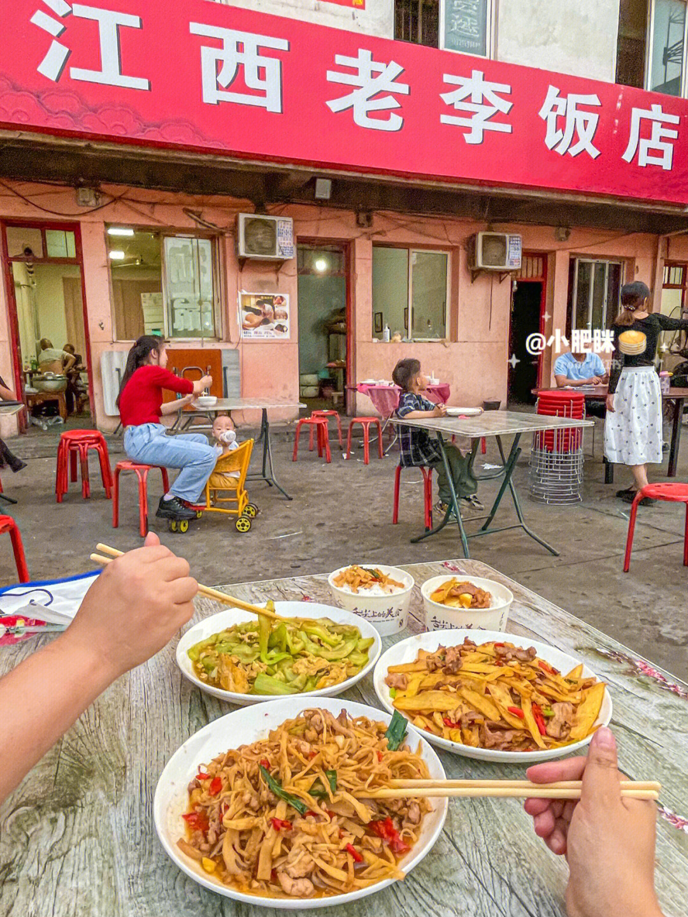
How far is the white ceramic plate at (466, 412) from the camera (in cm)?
478.1
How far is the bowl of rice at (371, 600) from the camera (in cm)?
154.6
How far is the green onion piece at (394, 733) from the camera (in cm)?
99.7
